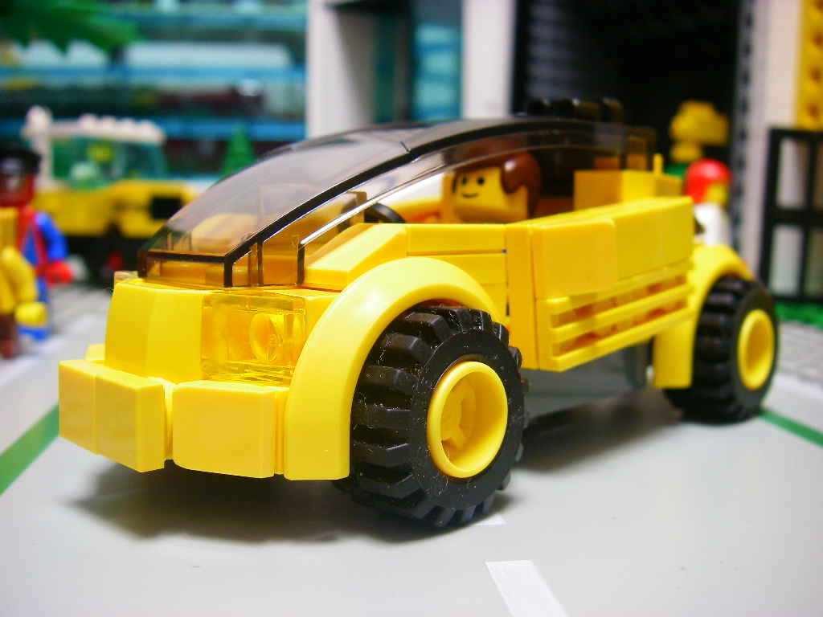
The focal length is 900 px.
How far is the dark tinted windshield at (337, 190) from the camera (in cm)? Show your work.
Opposite edges: (140, 274), (605, 121)
Actual span ~ 6.2 cm
Span in the image = sqrt((605 - 140)**2 + (274 - 121)**2) = 490 px
Distance from the camera = focal length * actual span / span in the image = 900 * 6.2 / 490 = 11.4 cm
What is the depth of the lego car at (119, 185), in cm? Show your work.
Opposite edges: (26, 116), (136, 260)
Actual span ~ 7.5 cm
Span in the image = sqrt((136 - 26)**2 + (260 - 116)**2) = 181 px
Distance from the camera = focal length * actual span / span in the image = 900 * 7.5 / 181 = 37.3 cm
